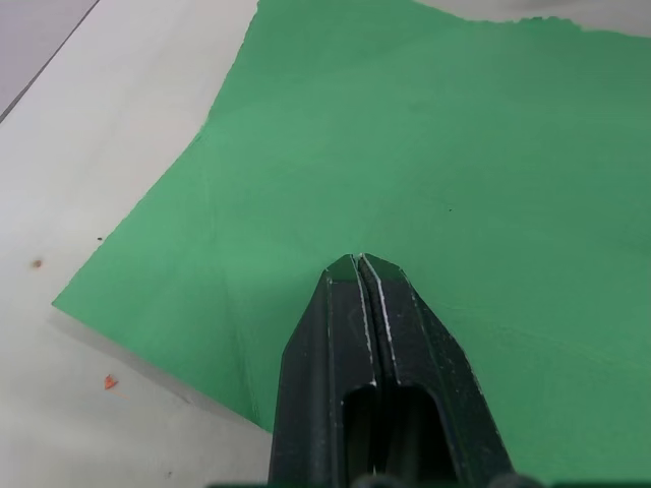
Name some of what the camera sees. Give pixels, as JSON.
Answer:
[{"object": "green sheet", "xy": [457, 153]}]

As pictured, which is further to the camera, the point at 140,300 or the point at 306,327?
the point at 140,300

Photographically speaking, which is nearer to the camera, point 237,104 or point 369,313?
point 369,313

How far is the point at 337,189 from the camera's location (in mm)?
117

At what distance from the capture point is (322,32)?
147 millimetres

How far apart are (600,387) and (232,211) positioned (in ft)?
0.327

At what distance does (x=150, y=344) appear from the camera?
0.326ft

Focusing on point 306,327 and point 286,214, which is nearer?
point 306,327

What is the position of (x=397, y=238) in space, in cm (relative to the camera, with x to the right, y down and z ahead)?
(1.9, -0.1, 10.7)

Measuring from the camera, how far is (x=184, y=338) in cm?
9.8

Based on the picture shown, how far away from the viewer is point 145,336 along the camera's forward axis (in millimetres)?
100

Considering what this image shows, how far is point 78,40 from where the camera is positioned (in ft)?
0.616

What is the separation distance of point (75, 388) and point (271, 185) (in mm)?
77

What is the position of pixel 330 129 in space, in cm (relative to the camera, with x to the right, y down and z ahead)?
(0.1, -3.7, 12.9)

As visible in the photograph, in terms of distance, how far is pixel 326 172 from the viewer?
121 mm

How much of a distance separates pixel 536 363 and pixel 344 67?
11.0 centimetres

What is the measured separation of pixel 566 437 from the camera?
8.1 cm

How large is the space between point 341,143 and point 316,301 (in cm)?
6.8
